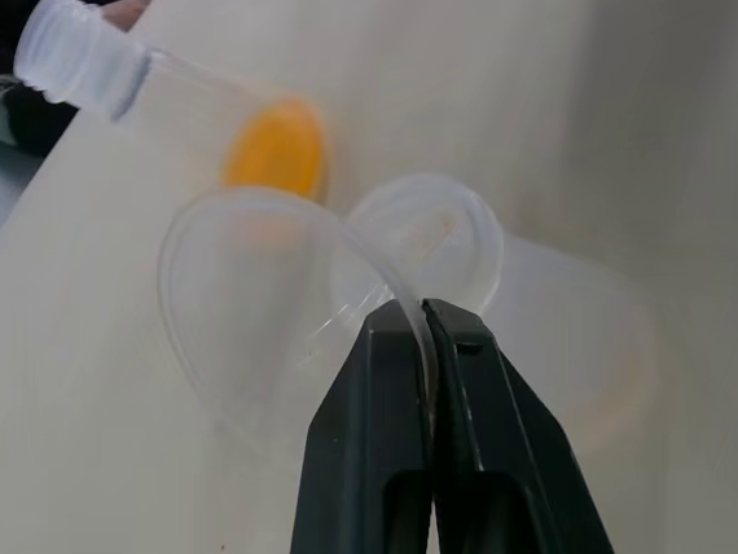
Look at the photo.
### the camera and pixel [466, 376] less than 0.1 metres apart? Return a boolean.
true

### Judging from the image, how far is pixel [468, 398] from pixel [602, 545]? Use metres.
0.022 metres

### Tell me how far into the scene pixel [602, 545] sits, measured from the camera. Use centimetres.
5.6 centimetres

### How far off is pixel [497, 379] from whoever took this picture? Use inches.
2.7 inches

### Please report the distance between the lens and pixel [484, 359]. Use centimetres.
7.2 centimetres

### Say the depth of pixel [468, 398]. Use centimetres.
6.5 centimetres

